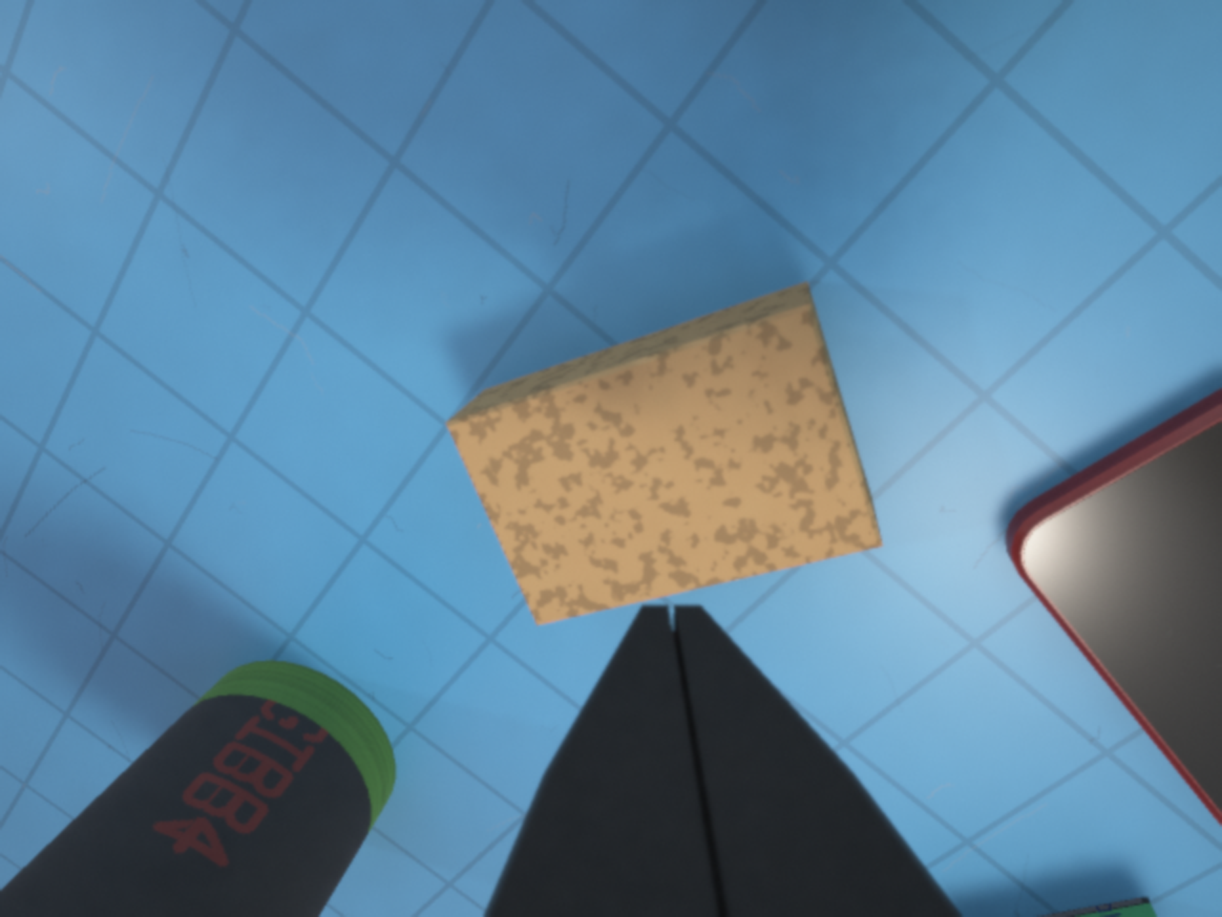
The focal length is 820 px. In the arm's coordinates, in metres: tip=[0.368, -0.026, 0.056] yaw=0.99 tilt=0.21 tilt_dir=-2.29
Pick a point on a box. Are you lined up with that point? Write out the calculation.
Box: at (671, 461)
Where the gripper would land: (698, 503)
Offset right in the image: about -0.006 m
Offset up in the image: about 0.007 m
Image right, in the arm's axes = (cos(yaw), sin(yaw)) = (cos(0.99), sin(0.99)) = (0.549, 0.836)
Image up, in the arm's axes = (-sin(yaw), cos(yaw)) = (-0.836, 0.549)
Move = offset right * image right + offset up * image up = -0.006 * (0.549, 0.836) + 0.007 * (-0.836, 0.549) = (-0.009, -0.001) m
New position = tip + move = (0.368, -0.026) + (-0.009, -0.001) = (0.359, -0.027) m
Length of the move = sqrt((-0.009)^2 + (-0.001)^2) = 0.009 m
Lined up (within 0.02 m)? 0.009 < 0.02, so yes
